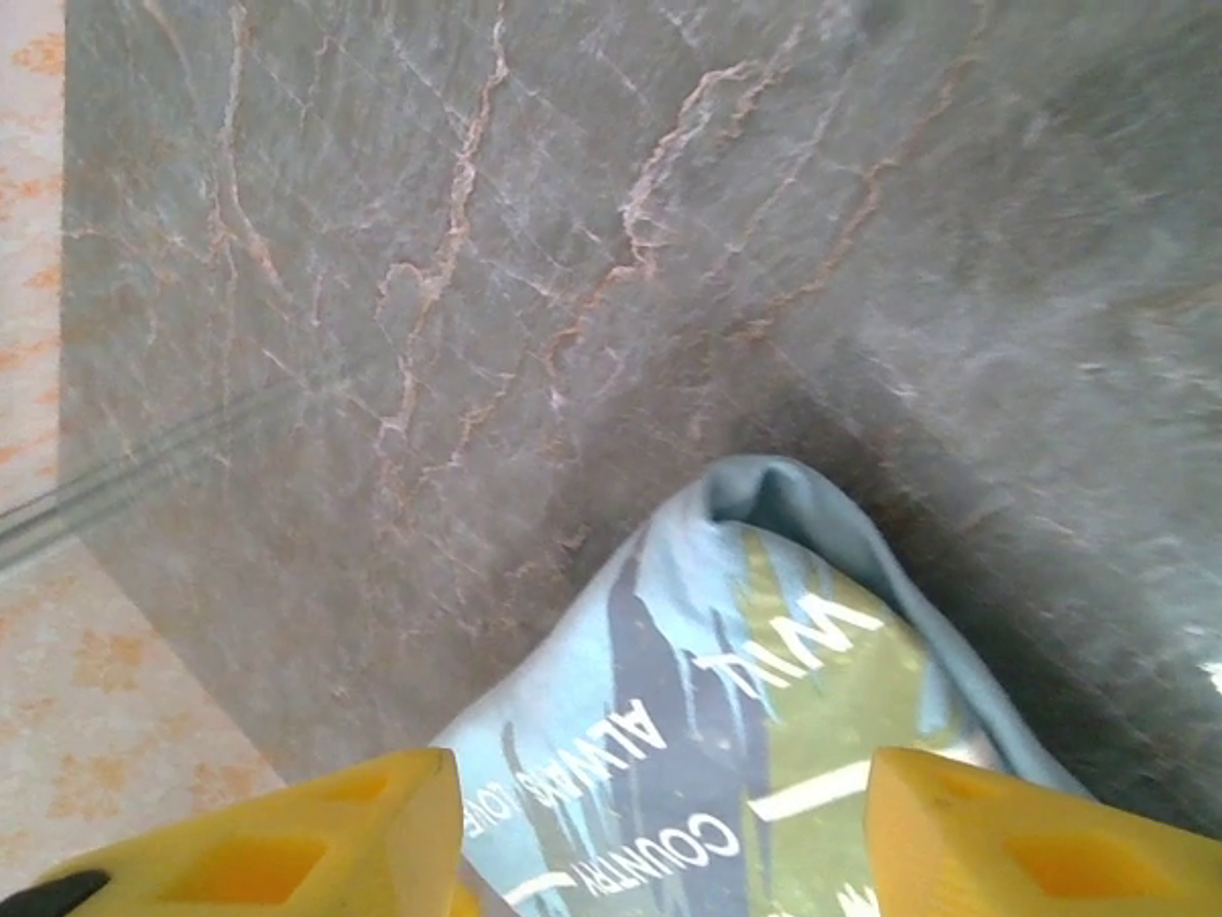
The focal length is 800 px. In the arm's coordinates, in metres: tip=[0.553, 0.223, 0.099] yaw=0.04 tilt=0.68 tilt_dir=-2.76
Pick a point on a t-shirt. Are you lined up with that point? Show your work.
T-shirt: pixel (773, 690)
Where the gripper would land if lowered straight down: (881, 518)
Offset right in the picture ~ -0.007 m
Offset up in the picture ~ -0.035 m
Picture right, in the arm's axes = (cos(yaw), sin(yaw)) = (cos(0.04), sin(0.04)) = (0.999, 0.040)
Picture up, in the arm's axes = (-sin(yaw), cos(yaw)) = (-0.040, 0.999)
Move = offset right * picture right + offset up * picture up = -0.007 * (0.999, 0.040) + (-0.035) * (-0.040, 0.999) = (-0.006, -0.035) m
Target = tip + move = (0.553, 0.223) + (-0.006, -0.035) = (0.547, 0.188) m
Distance to move = sqrt((-0.006)**2 + (-0.035)**2) = 0.036 m
Lined up (within 0.02 m)? 0.036 >= 0.02, so no
